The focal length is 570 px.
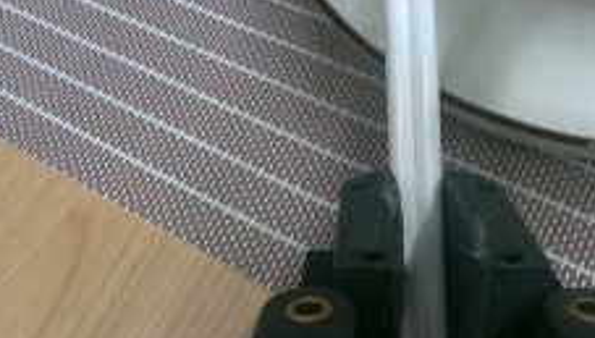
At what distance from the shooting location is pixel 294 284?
0.445 feet

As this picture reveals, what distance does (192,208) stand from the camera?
0.151 m

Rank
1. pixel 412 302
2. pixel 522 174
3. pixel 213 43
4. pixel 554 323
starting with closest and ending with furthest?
pixel 554 323 < pixel 412 302 < pixel 522 174 < pixel 213 43

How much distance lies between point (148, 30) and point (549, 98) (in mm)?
118

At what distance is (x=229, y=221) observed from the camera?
0.147 meters

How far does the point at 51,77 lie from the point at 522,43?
0.446 ft

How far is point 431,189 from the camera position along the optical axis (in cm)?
9.7

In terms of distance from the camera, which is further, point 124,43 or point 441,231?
point 124,43

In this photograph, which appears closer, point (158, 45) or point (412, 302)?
point (412, 302)

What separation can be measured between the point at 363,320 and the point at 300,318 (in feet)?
0.037

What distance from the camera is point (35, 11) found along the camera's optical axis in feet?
0.637

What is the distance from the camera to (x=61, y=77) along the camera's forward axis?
0.180m

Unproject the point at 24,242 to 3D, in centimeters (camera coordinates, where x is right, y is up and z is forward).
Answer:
(-7.0, -1.9, 15.6)

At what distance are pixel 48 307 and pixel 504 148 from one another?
0.396 ft

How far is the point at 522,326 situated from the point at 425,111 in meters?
0.043

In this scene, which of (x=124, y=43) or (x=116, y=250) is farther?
(x=124, y=43)

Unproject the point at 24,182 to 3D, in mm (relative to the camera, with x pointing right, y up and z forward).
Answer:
(-74, -4, 165)

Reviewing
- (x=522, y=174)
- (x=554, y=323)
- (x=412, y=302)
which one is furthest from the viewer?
(x=522, y=174)

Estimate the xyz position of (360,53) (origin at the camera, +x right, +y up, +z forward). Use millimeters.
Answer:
(18, 32, 162)

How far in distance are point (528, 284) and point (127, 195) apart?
113 mm

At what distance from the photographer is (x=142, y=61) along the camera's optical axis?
176mm

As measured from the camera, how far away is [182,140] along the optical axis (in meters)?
0.161

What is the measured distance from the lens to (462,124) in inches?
5.74
